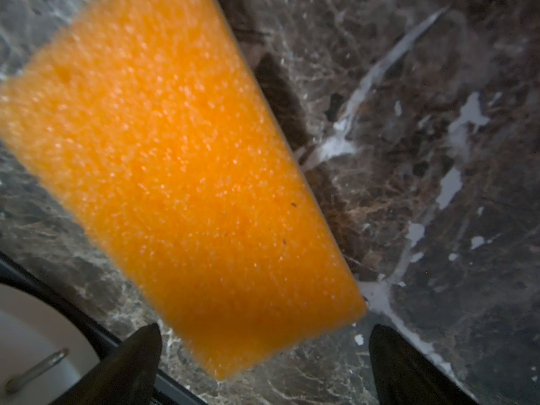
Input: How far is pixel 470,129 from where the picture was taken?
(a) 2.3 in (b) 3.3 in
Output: b
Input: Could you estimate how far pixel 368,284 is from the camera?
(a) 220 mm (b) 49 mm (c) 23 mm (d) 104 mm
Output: d
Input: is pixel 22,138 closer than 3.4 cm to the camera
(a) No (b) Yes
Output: a
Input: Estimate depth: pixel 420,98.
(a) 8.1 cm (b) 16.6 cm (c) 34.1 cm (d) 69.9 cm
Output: a
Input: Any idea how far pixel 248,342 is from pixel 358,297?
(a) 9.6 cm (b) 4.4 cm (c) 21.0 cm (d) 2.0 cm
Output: b
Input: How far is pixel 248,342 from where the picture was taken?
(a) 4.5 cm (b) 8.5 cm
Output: b
